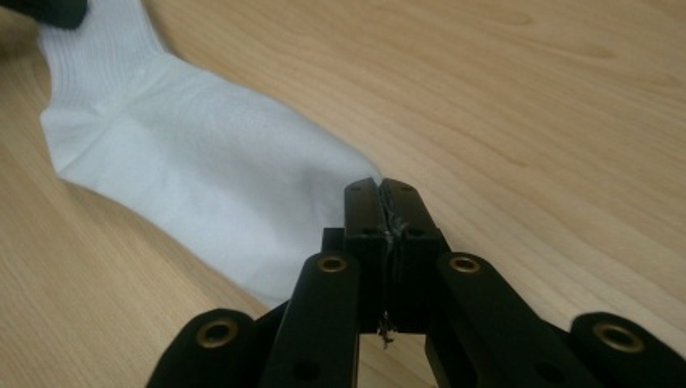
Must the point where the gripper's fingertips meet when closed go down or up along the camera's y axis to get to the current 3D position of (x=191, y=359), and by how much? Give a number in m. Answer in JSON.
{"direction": "down", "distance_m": 0.018}

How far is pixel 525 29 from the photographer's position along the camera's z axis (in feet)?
0.716

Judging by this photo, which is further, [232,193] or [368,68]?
[368,68]

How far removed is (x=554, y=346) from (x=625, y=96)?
0.666 feet

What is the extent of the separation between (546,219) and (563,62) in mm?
103

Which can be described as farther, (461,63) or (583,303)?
(461,63)

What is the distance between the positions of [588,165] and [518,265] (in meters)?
0.067

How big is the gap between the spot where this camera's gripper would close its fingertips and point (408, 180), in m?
0.074

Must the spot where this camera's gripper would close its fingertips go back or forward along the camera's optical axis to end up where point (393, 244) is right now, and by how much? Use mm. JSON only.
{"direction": "back", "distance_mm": 32}

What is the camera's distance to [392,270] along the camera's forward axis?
0.081 metres

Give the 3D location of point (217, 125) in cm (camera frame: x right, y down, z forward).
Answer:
(-6.4, -3.5, 18.1)

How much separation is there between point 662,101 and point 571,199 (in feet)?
0.273

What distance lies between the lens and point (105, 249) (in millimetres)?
178

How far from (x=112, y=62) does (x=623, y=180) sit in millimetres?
303

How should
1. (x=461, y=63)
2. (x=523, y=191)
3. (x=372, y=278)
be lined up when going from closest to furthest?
(x=372, y=278) → (x=523, y=191) → (x=461, y=63)

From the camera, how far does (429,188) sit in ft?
0.585

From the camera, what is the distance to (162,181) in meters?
0.184

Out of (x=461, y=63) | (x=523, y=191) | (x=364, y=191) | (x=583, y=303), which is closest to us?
(x=364, y=191)

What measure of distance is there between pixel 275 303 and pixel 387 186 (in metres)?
0.082

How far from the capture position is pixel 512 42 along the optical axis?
215 mm

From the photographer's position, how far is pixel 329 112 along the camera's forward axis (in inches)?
8.00

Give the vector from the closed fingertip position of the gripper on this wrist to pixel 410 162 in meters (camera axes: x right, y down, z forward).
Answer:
(0.027, -0.023, 0.073)

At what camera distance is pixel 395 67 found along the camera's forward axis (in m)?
0.214

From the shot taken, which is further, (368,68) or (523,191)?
(368,68)

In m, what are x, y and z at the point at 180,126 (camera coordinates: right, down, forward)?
(-0.088, -0.036, 0.190)

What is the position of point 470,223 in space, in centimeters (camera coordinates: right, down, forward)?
(6.1, 1.5, 16.9)

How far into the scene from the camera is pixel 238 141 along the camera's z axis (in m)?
0.175
